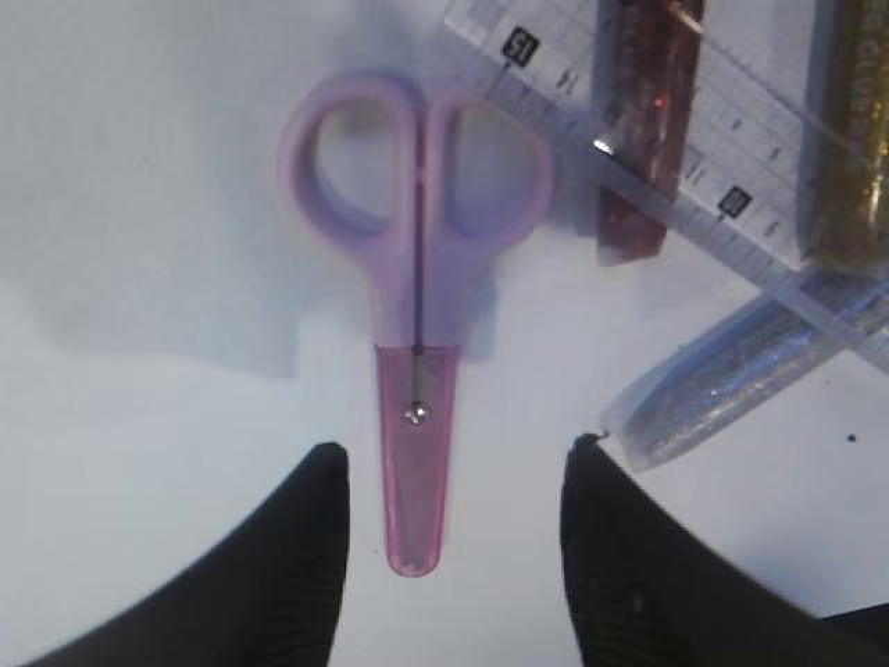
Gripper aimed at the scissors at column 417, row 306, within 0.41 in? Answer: no
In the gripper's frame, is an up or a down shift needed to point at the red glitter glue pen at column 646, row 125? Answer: Go up.
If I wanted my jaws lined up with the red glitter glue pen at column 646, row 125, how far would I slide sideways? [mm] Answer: 33 mm to the right, approximately.
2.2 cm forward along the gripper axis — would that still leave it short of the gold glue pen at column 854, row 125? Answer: yes
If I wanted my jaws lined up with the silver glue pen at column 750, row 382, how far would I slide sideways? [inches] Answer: Around 2.5 in to the right.
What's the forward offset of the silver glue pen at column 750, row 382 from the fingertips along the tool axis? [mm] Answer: 35 mm more.
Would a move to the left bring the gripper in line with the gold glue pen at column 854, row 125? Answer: no
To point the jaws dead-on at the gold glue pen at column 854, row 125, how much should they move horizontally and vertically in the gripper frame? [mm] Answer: Shift 74 mm to the right and 59 mm up.
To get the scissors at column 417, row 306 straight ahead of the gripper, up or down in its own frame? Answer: In gripper coordinates, pointing straight at the scissors at column 417, row 306 requires the gripper to move up.
